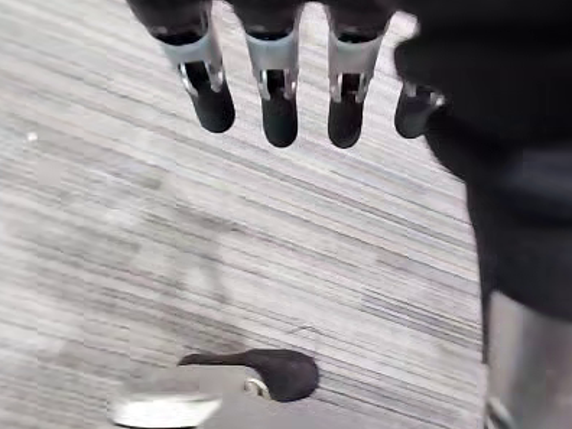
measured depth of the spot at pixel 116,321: 54.2 centimeters
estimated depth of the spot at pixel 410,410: 55.4 centimeters
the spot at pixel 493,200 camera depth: 6.2 centimeters
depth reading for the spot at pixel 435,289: 59.0 centimeters
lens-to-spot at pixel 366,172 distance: 61.3 centimeters
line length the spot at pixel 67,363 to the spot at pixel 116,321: 7.0 centimeters
